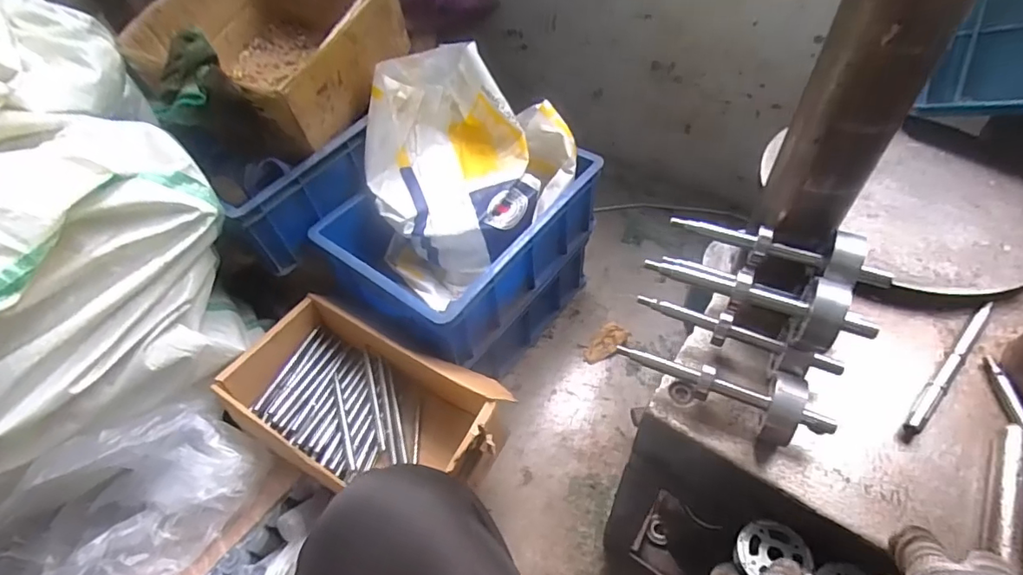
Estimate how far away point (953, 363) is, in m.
0.42
